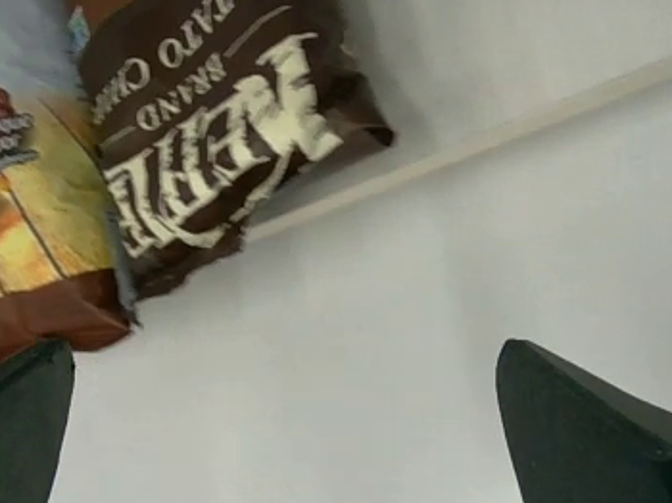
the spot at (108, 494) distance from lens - 479 millimetres.
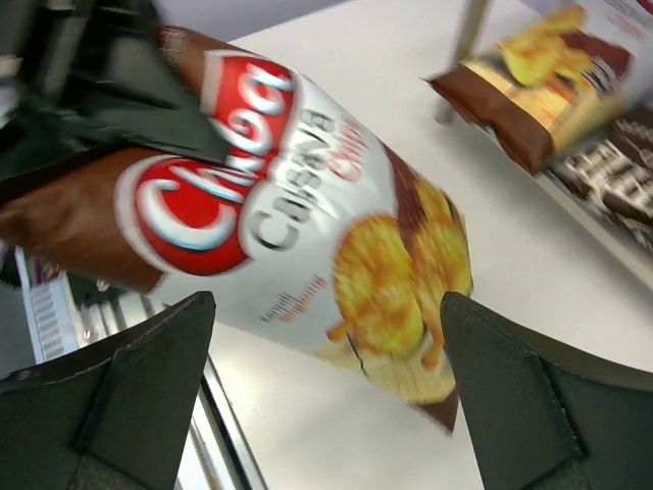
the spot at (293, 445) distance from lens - 346 millimetres.
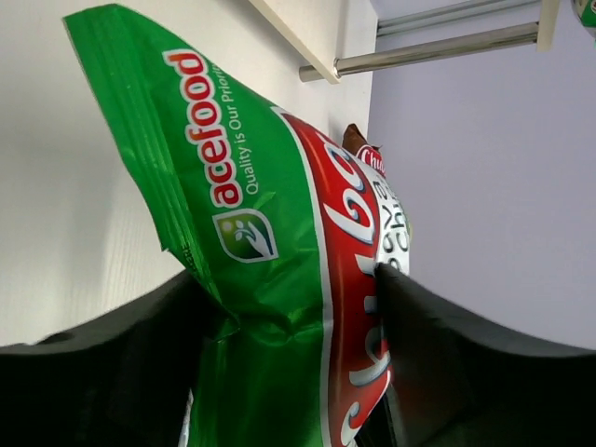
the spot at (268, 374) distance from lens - 103 millimetres.
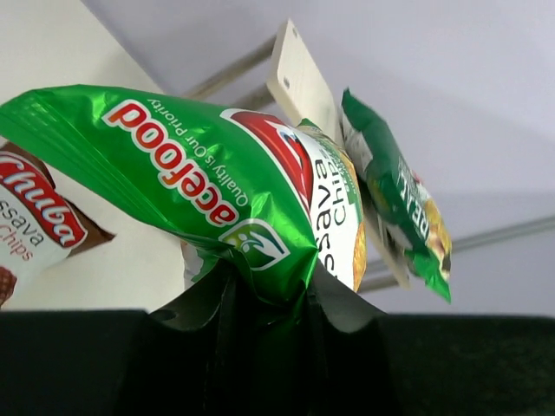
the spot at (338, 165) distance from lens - 152 millimetres.
